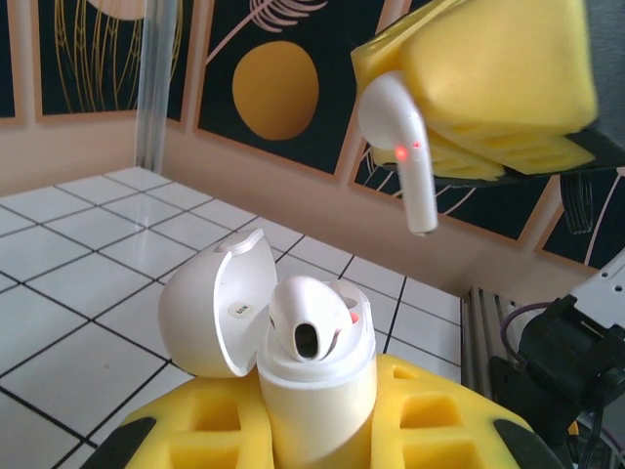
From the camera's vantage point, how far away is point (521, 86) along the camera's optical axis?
7.2cm

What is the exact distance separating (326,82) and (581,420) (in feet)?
2.061

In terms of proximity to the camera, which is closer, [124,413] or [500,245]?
[124,413]

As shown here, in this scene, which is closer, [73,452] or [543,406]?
[73,452]

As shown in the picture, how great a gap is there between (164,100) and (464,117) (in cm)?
83.9

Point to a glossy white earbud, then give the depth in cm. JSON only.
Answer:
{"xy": [402, 137], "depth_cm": 7.5}

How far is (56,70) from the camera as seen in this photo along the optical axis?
60.1 centimetres

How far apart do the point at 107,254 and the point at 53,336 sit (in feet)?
0.531

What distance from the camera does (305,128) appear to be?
736mm

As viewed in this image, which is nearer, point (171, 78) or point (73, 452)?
point (73, 452)

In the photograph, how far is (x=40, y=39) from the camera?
0.563 metres

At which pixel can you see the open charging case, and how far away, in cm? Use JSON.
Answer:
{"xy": [315, 390], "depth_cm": 5.9}

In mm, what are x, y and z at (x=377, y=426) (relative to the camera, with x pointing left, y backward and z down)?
(-11, -61, 30)

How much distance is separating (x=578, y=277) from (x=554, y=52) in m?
0.731

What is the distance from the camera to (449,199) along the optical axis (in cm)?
69.1

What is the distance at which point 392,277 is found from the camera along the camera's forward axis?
26.54 inches

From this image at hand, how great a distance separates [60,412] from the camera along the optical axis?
1.022ft

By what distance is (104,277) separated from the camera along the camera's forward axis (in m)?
0.474

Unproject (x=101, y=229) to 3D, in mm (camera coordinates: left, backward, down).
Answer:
(310, -568, -11)
